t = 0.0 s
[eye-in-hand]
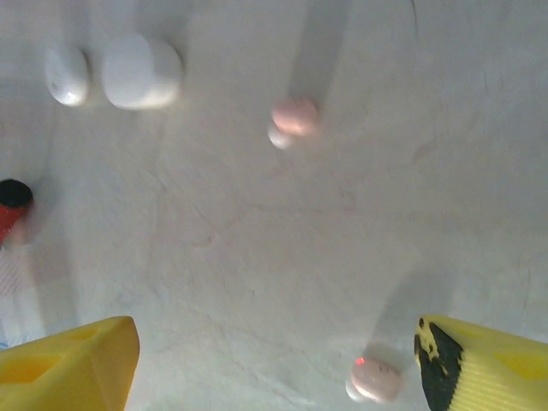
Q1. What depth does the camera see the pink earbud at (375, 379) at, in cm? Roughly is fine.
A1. 15 cm

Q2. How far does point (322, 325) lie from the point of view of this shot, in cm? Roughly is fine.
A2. 17 cm

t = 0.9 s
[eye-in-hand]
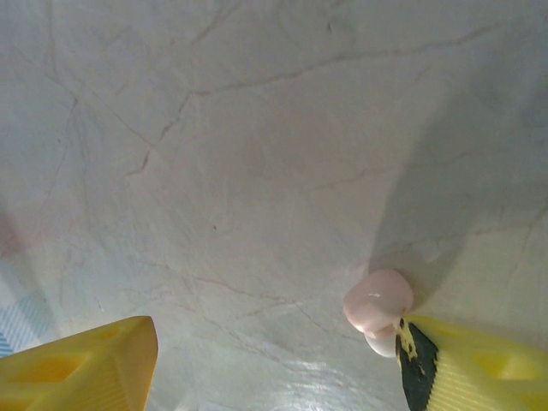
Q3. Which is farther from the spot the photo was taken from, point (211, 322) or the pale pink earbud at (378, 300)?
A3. Point (211, 322)

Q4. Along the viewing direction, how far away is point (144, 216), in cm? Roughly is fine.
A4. 17 cm

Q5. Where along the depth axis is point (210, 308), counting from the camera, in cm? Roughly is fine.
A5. 16 cm

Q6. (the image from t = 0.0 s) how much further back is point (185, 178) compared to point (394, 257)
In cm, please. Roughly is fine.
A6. 8 cm

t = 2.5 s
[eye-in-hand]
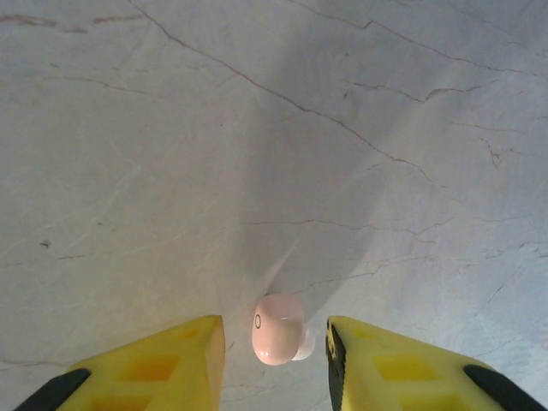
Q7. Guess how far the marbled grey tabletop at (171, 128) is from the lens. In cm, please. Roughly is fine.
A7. 8 cm

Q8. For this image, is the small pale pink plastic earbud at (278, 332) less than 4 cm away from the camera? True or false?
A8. False

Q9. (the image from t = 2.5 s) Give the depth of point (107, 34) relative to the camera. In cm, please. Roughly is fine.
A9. 7 cm

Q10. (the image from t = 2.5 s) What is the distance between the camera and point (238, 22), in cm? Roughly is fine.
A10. 8 cm

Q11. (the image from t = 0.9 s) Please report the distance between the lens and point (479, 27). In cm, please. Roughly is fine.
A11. 7 cm

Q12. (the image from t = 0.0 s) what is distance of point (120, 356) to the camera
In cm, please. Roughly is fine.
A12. 8 cm

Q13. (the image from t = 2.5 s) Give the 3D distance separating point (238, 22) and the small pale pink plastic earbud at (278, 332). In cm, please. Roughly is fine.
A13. 8 cm

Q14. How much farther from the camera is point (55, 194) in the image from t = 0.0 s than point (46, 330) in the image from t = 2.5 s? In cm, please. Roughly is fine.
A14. 29 cm

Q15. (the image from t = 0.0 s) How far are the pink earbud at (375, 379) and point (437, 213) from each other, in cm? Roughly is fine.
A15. 8 cm

